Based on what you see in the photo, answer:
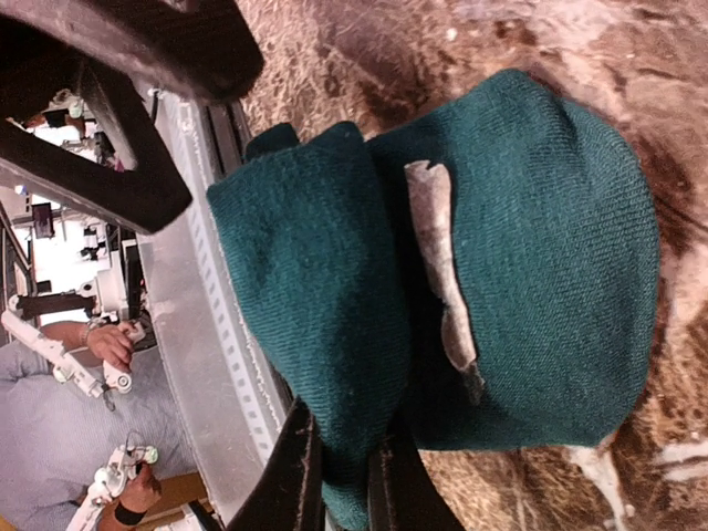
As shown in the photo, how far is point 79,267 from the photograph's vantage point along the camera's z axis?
118.99 inches

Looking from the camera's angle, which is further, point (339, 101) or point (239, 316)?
point (239, 316)

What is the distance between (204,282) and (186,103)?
131 millimetres

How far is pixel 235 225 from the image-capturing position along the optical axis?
75 mm

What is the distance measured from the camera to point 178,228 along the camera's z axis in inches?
11.90

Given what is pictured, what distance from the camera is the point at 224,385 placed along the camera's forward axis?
0.266 metres

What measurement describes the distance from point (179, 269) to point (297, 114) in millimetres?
236

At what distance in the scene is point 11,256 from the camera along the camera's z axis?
267.0cm

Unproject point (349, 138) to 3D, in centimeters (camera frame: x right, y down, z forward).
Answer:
(0.1, -2.6, 7.3)

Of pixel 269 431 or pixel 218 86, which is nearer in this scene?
pixel 218 86

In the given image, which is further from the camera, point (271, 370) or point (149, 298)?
point (149, 298)

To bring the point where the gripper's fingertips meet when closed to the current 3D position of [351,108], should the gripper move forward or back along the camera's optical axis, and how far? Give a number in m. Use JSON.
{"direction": "forward", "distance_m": 0.030}

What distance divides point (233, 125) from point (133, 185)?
0.434 ft

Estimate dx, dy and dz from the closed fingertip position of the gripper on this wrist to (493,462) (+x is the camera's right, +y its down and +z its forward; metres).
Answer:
(0.039, 0.023, 0.006)

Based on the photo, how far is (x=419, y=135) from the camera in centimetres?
7.7

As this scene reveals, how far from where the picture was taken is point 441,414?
76mm

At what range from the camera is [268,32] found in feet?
0.474

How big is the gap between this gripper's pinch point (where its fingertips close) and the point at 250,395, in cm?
15.9

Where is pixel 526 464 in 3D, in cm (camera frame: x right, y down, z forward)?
(4.6, 4.9, 7.8)

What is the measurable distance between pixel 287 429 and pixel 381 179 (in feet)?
0.177

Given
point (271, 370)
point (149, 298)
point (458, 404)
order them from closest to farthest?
point (458, 404) < point (271, 370) < point (149, 298)

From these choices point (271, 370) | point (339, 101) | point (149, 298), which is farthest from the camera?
point (149, 298)

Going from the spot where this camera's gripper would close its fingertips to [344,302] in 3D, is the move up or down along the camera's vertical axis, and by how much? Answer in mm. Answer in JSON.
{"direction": "up", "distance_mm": 24}

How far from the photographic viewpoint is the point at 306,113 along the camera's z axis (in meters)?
0.130

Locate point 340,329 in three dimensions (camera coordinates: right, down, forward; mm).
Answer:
(0, 11, 65)

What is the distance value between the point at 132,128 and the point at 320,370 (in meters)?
0.071

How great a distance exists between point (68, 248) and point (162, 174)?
390.2cm
